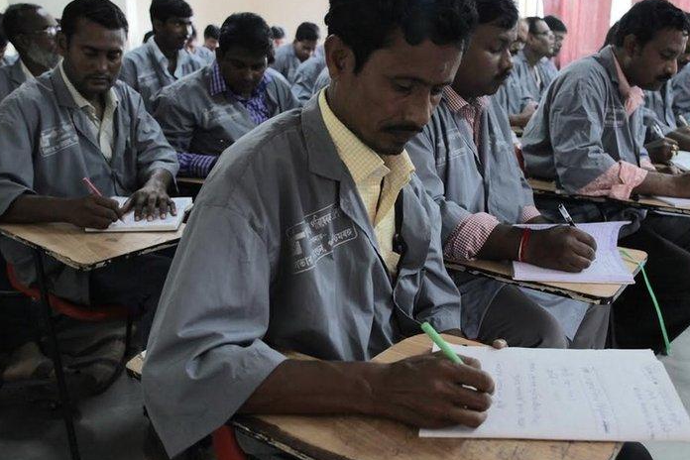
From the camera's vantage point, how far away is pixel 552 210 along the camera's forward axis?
2.58 metres

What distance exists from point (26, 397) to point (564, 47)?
21.7 ft

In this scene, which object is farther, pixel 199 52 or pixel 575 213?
pixel 199 52

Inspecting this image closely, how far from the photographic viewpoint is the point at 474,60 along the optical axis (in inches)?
74.4

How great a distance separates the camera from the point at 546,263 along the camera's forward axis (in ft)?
5.31

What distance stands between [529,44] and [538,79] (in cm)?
36

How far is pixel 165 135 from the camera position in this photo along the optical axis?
3.06 meters

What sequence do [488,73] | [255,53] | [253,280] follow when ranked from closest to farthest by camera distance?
1. [253,280]
2. [488,73]
3. [255,53]

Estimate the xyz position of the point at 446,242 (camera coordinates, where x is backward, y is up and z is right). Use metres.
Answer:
(-1.73, -0.03, 0.27)

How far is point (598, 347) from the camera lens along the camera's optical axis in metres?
2.15

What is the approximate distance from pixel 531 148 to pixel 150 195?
4.96 feet

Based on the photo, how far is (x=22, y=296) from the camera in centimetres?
317

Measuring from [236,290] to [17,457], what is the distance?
1.57 meters

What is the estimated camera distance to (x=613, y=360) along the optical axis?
99 cm

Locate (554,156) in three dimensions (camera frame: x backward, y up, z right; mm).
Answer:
(-2489, 288, 819)

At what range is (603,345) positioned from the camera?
7.20 feet

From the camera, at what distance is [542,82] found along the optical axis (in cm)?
583

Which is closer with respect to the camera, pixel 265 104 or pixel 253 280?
pixel 253 280

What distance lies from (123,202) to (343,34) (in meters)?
1.37

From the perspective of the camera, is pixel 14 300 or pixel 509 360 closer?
pixel 509 360

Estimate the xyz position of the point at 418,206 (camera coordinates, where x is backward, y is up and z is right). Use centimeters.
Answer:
(-132, 5, 15)

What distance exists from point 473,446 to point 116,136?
2034 millimetres

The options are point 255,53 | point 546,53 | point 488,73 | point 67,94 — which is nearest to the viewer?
point 488,73
